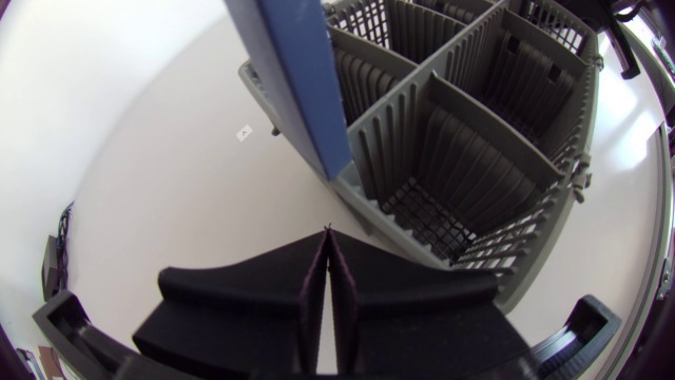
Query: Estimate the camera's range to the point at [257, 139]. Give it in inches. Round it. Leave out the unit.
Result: 10
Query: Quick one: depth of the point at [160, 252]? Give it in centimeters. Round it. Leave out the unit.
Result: 22
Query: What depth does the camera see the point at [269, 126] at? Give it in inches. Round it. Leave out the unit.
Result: 10
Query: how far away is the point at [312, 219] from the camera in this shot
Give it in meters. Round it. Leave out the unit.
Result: 0.19
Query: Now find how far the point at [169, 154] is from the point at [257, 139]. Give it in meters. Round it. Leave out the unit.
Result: 0.15
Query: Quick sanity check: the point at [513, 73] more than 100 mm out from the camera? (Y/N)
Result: Y
